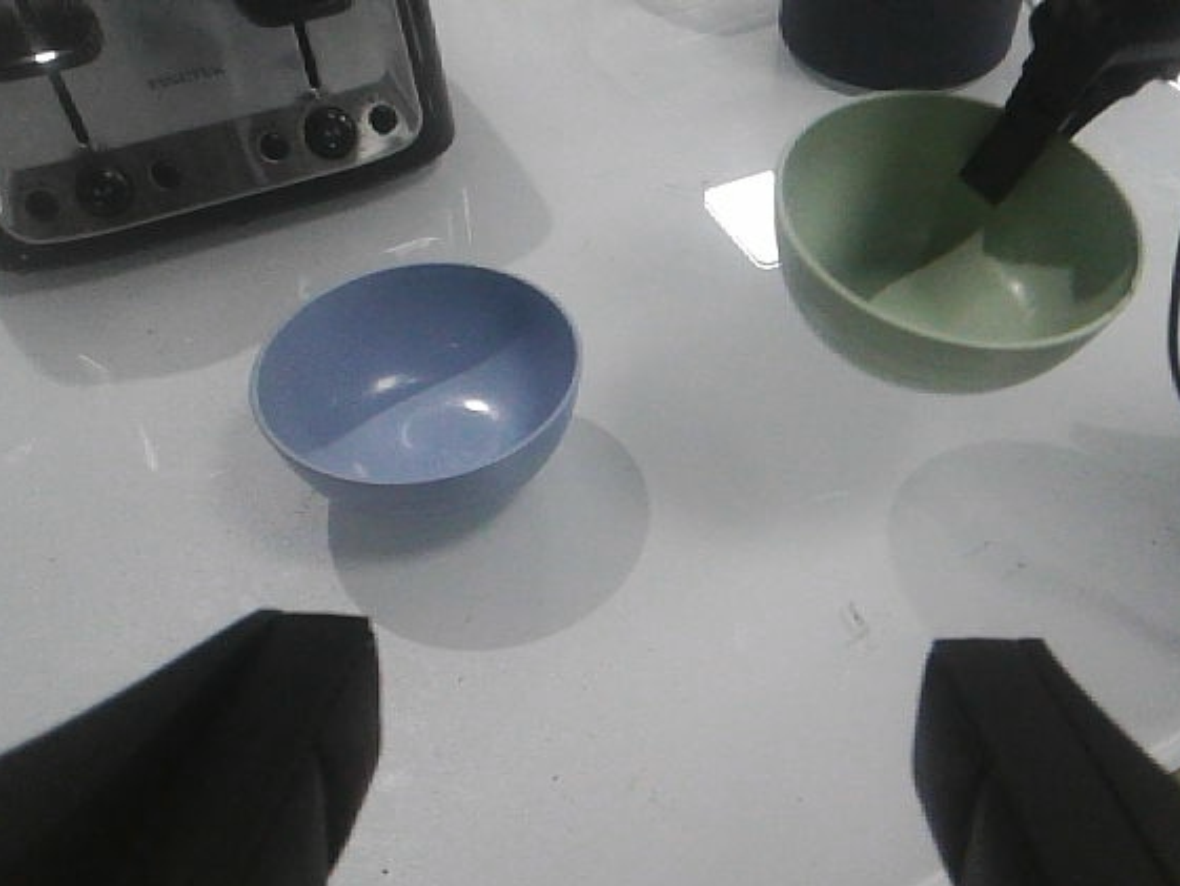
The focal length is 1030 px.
1. i wonder if the green bowl @ (x=951, y=293) is wider than 0.06 m
Write 1 for yes and 0 for no.
1
2. How distant is the green bowl @ (x=951, y=293) from the blue bowl @ (x=419, y=388)? Tell me briefly.
Close to 0.243 m.
